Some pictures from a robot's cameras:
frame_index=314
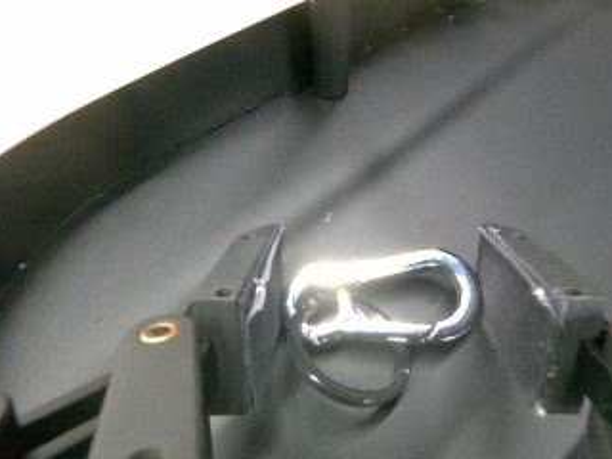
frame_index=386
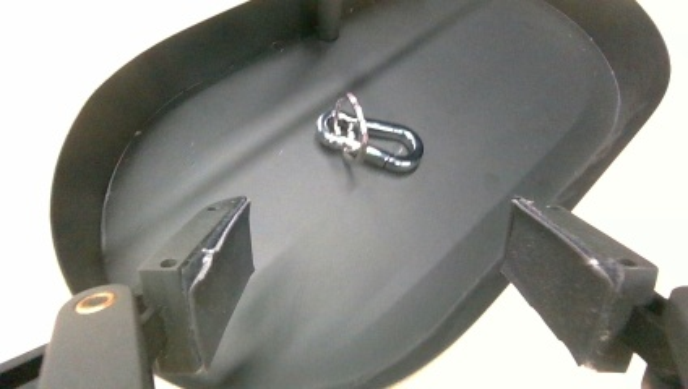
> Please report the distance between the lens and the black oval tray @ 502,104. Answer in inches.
I'd say 7.3 in.
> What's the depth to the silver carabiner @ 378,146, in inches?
Around 6.4 in.
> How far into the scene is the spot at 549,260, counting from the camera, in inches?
It's about 3.1 in away.
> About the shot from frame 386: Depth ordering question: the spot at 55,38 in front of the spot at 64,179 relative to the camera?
no
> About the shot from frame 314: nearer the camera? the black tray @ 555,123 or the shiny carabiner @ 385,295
Going with the shiny carabiner.
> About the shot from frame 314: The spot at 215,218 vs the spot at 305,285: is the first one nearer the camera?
no
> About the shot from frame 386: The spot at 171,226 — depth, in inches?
Estimated at 5.3 in.
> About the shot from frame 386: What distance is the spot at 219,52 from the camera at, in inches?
6.4 in.
